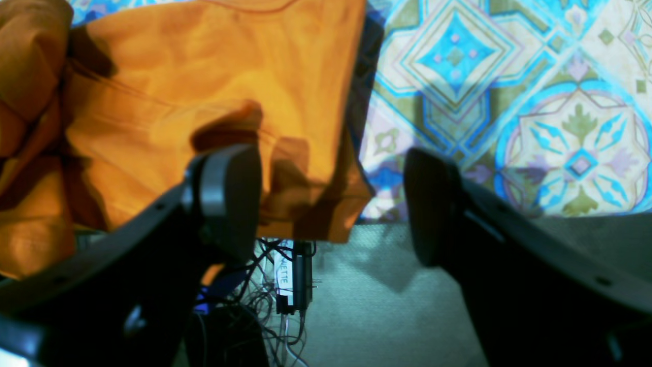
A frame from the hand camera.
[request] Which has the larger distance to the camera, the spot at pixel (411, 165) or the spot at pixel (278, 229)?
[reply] The spot at pixel (278, 229).
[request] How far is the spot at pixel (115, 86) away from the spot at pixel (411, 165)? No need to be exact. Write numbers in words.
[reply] Eighteen centimetres.
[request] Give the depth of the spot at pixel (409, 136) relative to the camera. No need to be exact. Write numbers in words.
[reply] Sixteen centimetres.
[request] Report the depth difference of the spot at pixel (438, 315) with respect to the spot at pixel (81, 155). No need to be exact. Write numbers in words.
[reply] Seventy-nine centimetres.
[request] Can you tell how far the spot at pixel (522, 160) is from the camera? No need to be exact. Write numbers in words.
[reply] Sixteen centimetres.
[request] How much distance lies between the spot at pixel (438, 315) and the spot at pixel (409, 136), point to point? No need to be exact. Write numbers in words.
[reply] One hundred centimetres.
